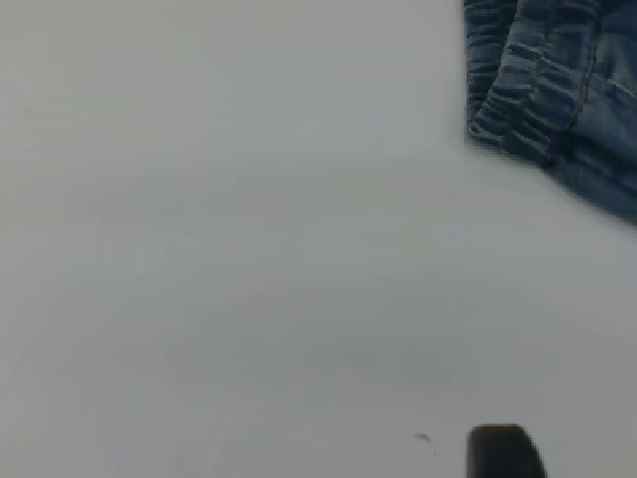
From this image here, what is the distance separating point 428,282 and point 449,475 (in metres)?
0.081

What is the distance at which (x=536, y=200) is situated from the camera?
410mm

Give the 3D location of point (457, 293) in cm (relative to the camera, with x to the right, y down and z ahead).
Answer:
(5.6, 2.2, 39.2)

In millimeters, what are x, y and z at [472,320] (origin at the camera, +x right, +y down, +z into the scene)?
(62, 33, 386)

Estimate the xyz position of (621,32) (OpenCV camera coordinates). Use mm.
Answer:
(134, -91, 430)

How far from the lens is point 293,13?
45.9 centimetres

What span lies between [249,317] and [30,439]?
0.095 m

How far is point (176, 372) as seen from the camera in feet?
1.254

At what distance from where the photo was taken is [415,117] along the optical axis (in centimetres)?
43.2

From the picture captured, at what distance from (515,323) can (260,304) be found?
103 mm

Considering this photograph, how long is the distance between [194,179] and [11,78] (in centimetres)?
10.2

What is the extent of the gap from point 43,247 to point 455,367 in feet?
0.582

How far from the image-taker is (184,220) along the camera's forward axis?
1.354 feet

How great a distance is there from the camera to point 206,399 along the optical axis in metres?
0.377

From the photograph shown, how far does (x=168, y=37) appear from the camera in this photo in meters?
0.457

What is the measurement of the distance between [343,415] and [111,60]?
200mm

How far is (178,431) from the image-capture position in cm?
37.1

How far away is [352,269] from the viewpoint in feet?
1.315
